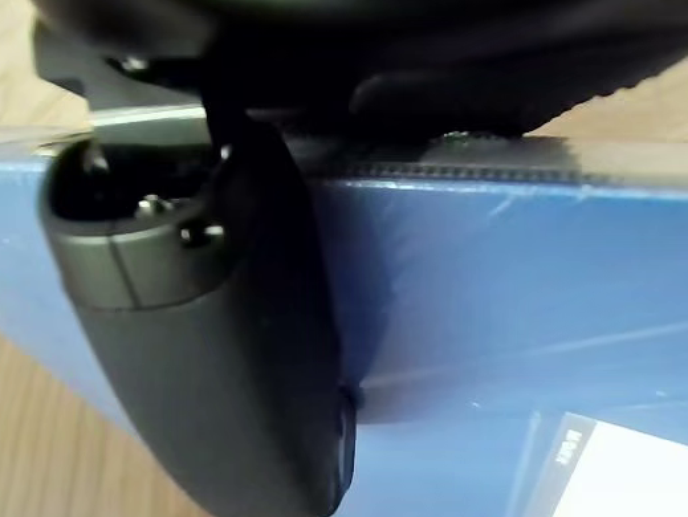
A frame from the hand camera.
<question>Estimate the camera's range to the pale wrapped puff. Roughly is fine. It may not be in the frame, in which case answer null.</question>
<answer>null</answer>
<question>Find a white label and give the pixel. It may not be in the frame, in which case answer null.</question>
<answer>662,489</answer>
